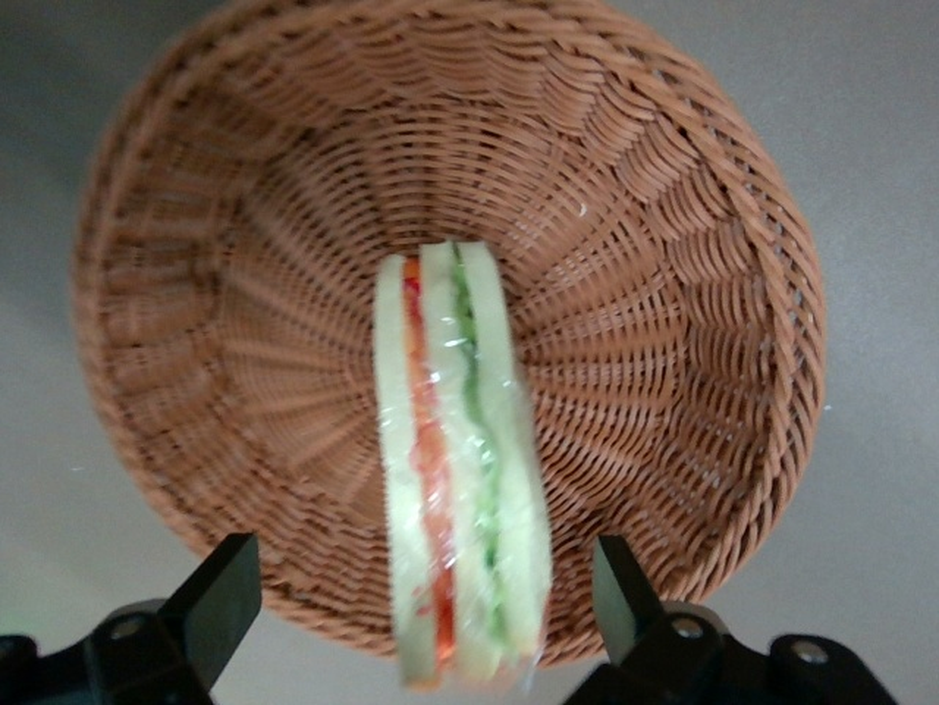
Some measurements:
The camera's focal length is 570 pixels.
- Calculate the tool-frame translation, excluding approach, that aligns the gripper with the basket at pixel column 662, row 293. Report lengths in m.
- It's 0.090 m right and 0.067 m up.
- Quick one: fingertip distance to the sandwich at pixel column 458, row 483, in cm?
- The gap is 2.6 cm.
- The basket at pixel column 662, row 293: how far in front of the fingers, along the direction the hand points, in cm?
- Close to 8.0 cm.
